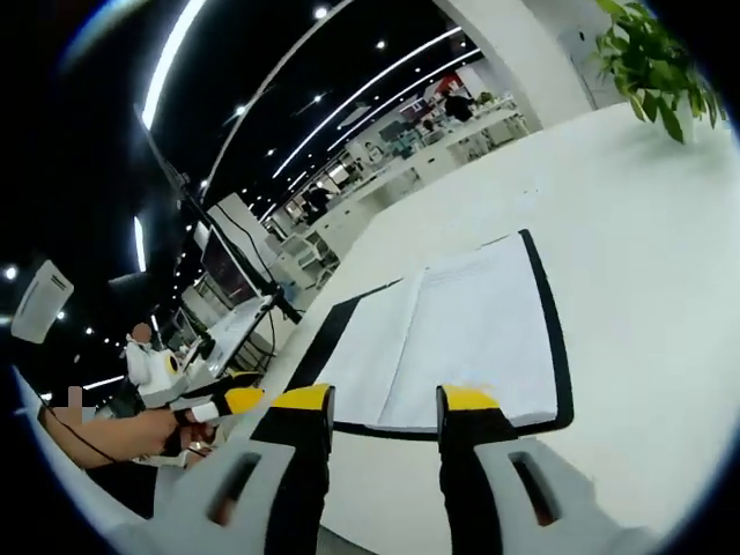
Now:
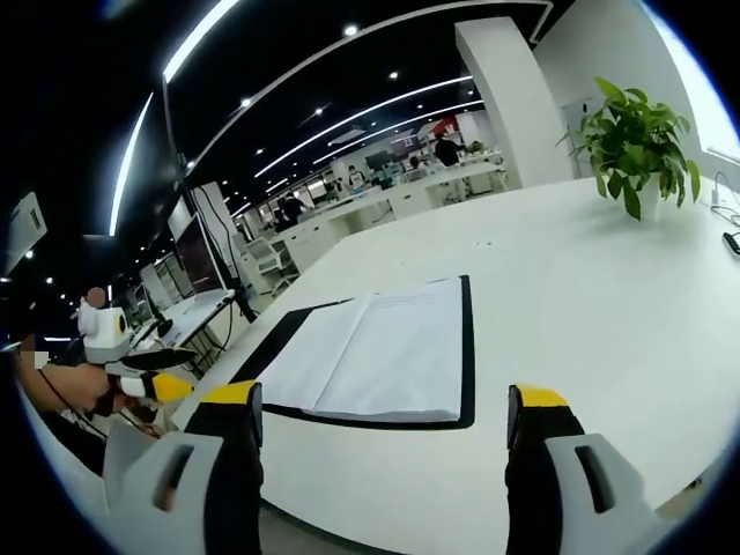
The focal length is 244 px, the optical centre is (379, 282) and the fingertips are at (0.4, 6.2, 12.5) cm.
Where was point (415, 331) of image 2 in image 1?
[484, 305]
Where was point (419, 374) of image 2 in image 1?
[500, 361]
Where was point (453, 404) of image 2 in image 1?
[549, 397]
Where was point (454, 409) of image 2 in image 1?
[549, 407]
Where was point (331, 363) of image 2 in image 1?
[392, 359]
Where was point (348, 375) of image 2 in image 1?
[415, 372]
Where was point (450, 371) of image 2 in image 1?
[537, 353]
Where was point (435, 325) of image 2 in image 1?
[504, 293]
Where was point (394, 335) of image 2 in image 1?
[461, 315]
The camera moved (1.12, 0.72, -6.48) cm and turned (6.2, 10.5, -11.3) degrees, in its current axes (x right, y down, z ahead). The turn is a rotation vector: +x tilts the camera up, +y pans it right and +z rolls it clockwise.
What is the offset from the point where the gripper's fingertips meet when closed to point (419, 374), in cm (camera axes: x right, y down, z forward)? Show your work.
Same point in image 1: (500, 361)
Lens distortion: too large to triangulate
Depth ≈ 28.2 cm
Right of the camera ≈ 4.8 cm
Down from the camera ≈ 11.2 cm
From the fingertips = (right, down, depth) − fingertips = (4.8, 11.2, 28.2) − (0.4, 6.2, 12.5) = (4.4, 5.0, 15.7) cm
Between the fingers? no
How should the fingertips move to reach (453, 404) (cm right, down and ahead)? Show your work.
Same point in image 1: (549, 397)
Lens distortion: too large to triangulate
Depth ≈ 22.4 cm
Right of the camera ≈ 7.7 cm
Down from the camera ≈ 12.7 cm
From the fingertips = (right, down, depth) − fingertips = (7.7, 12.7, 22.4) − (0.4, 6.2, 12.5) = (7.3, 6.5, 9.9) cm
Between the fingers? no
